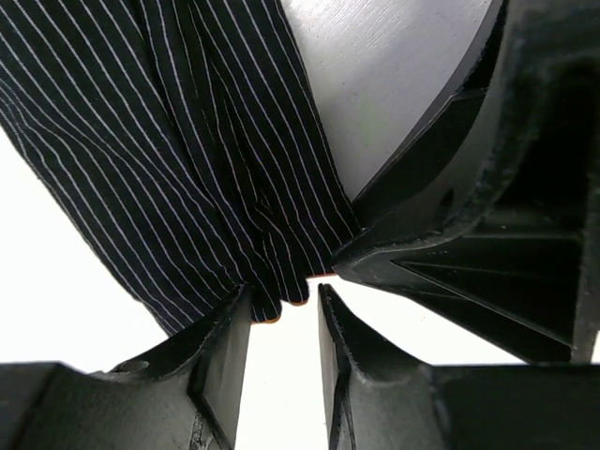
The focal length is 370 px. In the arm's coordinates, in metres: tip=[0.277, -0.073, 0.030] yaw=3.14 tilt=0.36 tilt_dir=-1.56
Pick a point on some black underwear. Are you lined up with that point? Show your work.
Black underwear: pixel (170, 141)
Going straight down, the gripper lands at: (286, 286)
Offset right in the image ≈ -0.037 m
Offset up in the image ≈ 0.060 m
Image right, in the arm's axes = (cos(yaw), sin(yaw)) = (cos(3.14), sin(3.14)) = (-1.000, 0.002)
Image up, in the arm's axes = (-sin(yaw), cos(yaw)) = (-0.002, -1.000)
Move = offset right * image right + offset up * image up = -0.037 * (-1.000, 0.002) + 0.060 * (-0.002, -1.000) = (0.037, -0.060) m
Target = tip + move = (0.277, -0.073) + (0.037, -0.060) = (0.314, -0.133) m
Distance to move = sqrt(0.037^2 + (-0.060)^2) = 0.070 m
Lined up (within 0.02 m)? 0.070 >= 0.02, so no
